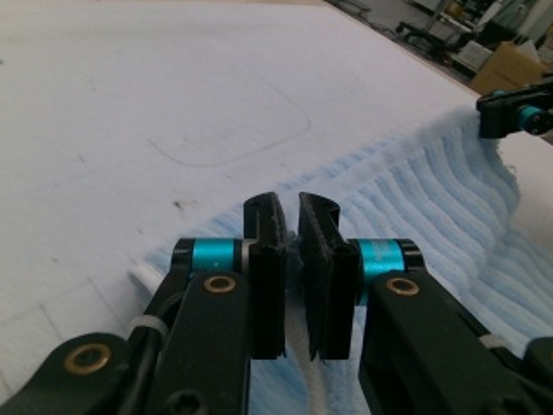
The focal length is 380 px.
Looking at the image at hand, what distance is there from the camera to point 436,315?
64mm

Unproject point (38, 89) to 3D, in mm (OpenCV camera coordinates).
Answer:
(-146, -73, 220)

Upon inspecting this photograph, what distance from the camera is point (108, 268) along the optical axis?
0.156m

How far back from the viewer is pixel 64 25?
28.4 centimetres

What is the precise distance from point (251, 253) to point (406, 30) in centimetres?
354.8

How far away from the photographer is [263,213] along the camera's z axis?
9.7 cm

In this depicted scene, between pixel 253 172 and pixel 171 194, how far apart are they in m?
0.060

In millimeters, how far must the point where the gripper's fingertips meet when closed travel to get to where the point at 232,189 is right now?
111

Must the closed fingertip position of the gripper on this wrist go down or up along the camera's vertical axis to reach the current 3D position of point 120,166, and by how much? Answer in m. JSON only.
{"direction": "up", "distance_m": 0.030}

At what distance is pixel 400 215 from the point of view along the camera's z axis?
229 millimetres

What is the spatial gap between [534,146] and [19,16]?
554 millimetres

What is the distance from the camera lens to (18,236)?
150mm

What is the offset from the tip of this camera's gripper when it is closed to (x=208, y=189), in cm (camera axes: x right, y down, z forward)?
(-4.1, -1.8, 9.9)

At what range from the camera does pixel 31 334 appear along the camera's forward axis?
0.127 m

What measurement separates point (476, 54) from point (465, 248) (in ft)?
10.949

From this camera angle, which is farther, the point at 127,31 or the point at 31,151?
the point at 127,31

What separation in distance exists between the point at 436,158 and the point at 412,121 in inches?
6.01

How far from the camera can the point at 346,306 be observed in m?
0.083

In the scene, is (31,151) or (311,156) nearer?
(31,151)

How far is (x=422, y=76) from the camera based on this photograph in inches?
20.45

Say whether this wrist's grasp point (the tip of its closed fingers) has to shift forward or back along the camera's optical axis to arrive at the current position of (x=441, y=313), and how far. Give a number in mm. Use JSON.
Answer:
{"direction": "back", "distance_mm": 49}

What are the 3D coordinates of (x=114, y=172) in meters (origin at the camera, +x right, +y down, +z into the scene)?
(-0.087, -0.019, 0.196)

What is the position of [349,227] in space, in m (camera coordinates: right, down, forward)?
(0.039, 0.011, 0.206)

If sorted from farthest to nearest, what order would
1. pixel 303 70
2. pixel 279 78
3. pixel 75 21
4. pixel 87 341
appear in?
pixel 303 70, pixel 279 78, pixel 75 21, pixel 87 341

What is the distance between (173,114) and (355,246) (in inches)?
7.88

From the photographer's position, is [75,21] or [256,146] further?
[75,21]

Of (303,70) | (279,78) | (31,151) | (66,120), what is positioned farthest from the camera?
(303,70)
